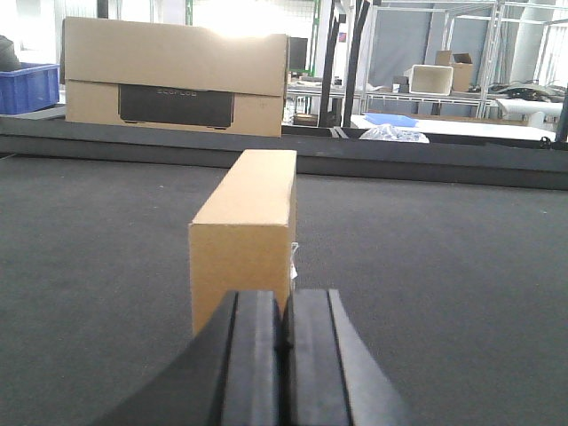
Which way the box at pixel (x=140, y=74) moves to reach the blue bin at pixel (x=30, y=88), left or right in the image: left.
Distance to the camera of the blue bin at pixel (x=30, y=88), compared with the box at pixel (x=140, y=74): farther.
